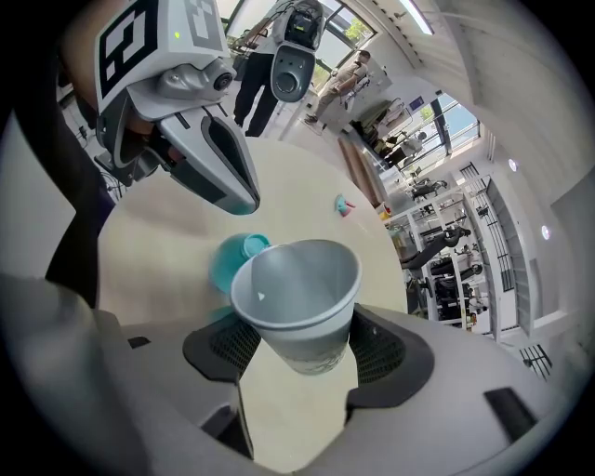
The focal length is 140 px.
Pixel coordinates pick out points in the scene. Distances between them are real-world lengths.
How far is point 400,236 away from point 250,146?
240.6cm

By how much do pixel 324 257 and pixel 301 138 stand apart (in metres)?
2.59

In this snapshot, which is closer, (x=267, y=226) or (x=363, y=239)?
(x=267, y=226)

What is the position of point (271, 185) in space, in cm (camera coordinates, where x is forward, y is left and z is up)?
(32.6, 7.7, 12.7)

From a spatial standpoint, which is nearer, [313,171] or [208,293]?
[208,293]

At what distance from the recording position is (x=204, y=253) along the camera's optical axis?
0.20m

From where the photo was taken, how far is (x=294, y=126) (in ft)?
6.92

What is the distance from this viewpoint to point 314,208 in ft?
1.26

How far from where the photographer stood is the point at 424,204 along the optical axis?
1437 mm

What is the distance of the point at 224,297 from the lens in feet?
0.64

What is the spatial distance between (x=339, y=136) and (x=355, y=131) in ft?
2.67

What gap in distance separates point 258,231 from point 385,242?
22.33 inches

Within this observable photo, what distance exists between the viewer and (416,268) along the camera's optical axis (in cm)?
123.4

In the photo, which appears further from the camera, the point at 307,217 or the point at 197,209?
the point at 307,217

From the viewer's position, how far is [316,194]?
41.2 cm

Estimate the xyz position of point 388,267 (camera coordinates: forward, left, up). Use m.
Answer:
(0.533, -0.356, -0.127)

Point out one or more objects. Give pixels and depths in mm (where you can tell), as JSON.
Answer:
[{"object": "teal container", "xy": [232, 258]}, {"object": "cup", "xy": [298, 292], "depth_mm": 95}]

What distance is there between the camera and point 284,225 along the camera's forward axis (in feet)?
1.01
